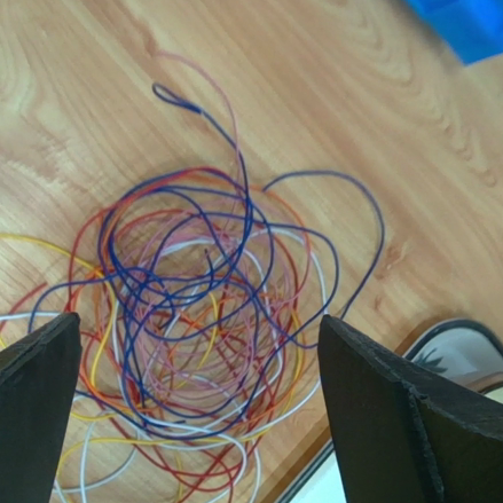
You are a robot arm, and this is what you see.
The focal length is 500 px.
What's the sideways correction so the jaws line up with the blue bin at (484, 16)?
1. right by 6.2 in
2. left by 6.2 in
1
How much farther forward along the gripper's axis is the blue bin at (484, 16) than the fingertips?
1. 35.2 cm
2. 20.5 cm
2
